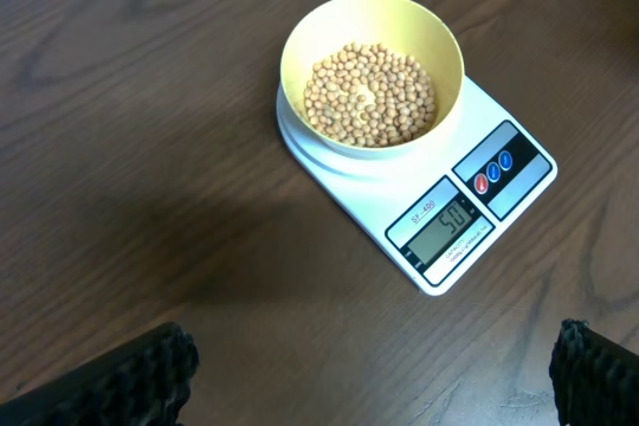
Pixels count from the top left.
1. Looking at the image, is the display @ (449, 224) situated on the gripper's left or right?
right
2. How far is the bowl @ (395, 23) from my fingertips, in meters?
0.262 m
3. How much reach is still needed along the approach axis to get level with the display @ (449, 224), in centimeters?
18.3 cm
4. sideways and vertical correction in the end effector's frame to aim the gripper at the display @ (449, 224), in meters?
right 0.054 m and down 0.061 m
